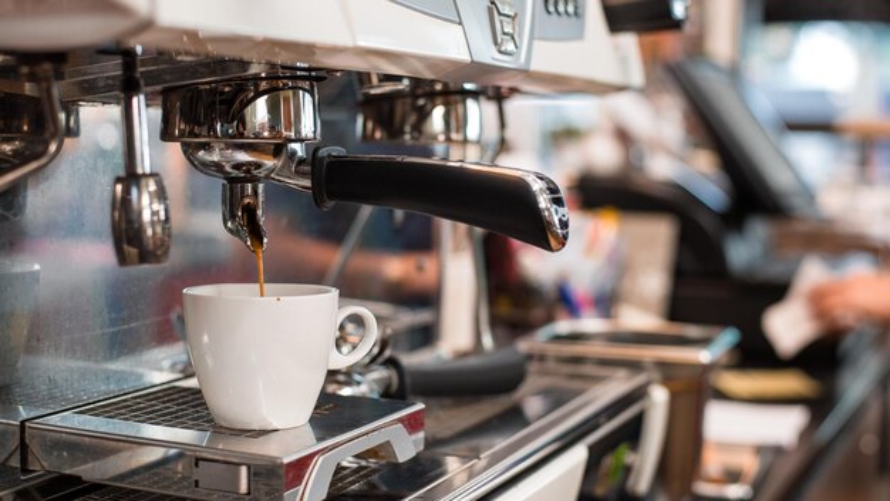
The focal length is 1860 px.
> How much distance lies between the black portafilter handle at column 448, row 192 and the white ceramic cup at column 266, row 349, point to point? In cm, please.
10.6
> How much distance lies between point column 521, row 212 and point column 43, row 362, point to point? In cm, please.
25.4
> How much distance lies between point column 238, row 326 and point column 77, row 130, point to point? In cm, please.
15.2
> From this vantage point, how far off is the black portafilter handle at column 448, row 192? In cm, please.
81.8
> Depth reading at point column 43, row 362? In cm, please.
89.1
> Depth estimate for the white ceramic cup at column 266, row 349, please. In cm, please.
82.4
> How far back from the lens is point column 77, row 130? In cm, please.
90.4
